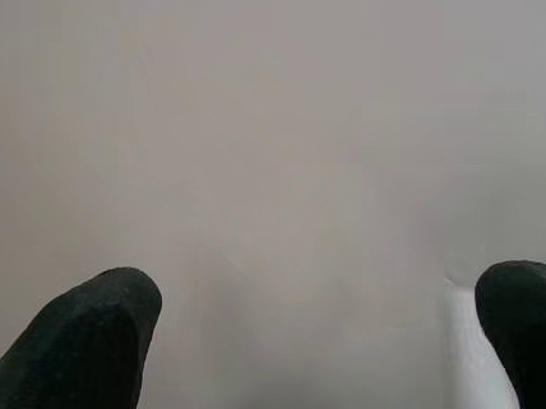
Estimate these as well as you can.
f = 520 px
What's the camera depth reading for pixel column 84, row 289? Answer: Looks like 0.085 meters.
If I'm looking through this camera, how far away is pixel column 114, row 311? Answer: Around 0.081 meters.
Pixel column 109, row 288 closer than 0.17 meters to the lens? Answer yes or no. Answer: yes
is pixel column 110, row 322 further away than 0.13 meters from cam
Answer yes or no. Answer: no
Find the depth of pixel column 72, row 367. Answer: 0.068 meters from the camera.
